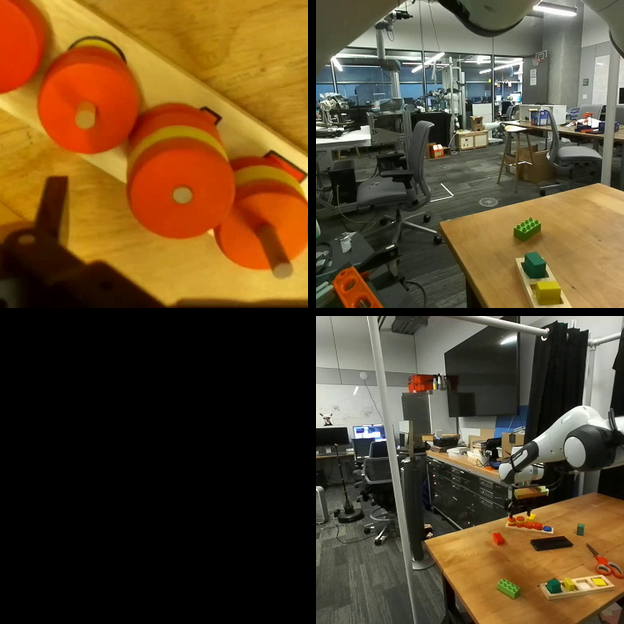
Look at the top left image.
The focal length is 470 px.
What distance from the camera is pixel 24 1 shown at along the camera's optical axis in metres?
0.161

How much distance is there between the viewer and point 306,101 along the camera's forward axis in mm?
207

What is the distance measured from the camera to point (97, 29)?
0.177 m

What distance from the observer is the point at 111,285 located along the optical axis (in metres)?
0.093

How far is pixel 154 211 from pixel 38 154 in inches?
2.82

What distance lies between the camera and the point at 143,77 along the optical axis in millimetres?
187

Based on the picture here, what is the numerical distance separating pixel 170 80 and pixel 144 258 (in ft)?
0.315

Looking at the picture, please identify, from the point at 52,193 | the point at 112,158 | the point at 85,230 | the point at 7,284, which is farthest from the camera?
the point at 85,230

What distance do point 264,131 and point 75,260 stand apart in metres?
0.119

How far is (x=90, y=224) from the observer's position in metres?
0.228

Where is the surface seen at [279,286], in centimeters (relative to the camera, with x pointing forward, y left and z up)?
(25.1, -6.2, -6.7)

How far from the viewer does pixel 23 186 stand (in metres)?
0.216

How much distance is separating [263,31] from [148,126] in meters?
0.063

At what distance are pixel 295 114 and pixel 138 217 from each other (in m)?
0.088

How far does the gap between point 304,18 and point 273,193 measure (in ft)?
0.232

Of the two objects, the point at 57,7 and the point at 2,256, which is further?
the point at 57,7

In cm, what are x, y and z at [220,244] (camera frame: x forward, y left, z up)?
(18.7, -2.5, -3.5)

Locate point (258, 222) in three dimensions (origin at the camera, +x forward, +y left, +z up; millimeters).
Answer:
(183, -38, -25)

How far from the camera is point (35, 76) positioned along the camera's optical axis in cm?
18.0

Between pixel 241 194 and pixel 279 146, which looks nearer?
pixel 241 194

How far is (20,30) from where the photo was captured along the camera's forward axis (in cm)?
15.5

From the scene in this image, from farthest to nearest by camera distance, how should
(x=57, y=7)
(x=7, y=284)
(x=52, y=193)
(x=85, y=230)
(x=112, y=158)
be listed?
(x=85, y=230) > (x=112, y=158) > (x=57, y=7) > (x=52, y=193) > (x=7, y=284)

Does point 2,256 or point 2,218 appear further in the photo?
point 2,218
